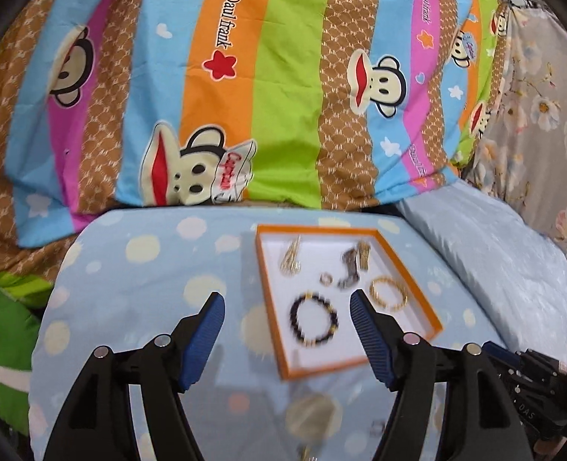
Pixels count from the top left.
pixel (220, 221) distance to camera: 13.8 inches
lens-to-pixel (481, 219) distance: 20.8 inches
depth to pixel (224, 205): 15.9 inches
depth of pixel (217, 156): 15.3 inches
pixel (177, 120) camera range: 12.8 inches
